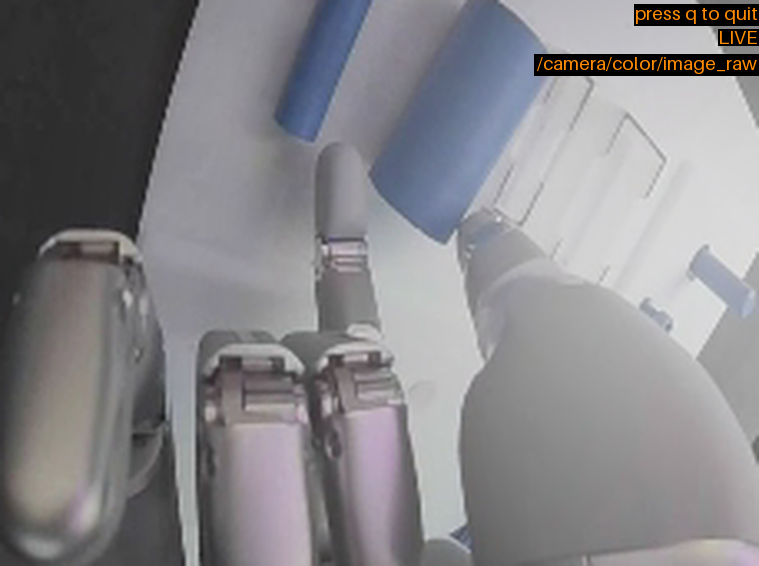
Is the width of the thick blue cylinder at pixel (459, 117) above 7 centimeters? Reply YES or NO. NO.
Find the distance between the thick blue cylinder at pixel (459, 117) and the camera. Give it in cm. 12.8 centimeters from the camera.
